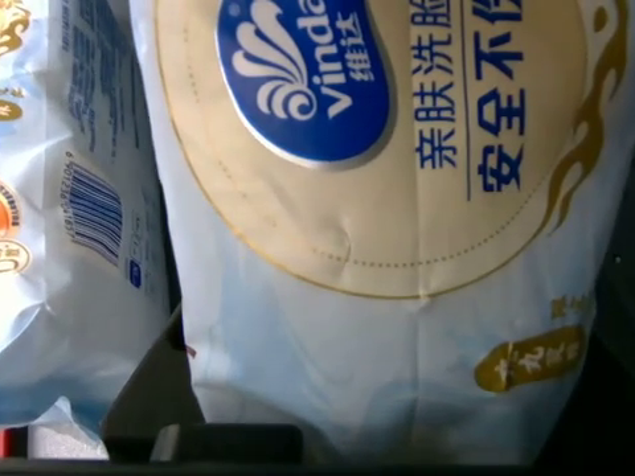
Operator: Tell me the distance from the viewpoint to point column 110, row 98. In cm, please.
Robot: It's 17.1 centimeters away.
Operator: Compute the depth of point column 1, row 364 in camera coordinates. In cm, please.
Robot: It's roughly 11.2 centimeters from the lens.
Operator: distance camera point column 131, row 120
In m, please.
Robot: That's 0.182 meters.
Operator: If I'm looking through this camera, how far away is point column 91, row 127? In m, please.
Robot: 0.156 meters or so.
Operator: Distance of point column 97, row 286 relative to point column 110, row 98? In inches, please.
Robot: roughly 3.1 inches
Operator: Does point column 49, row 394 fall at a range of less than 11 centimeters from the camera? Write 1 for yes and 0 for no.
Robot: 0
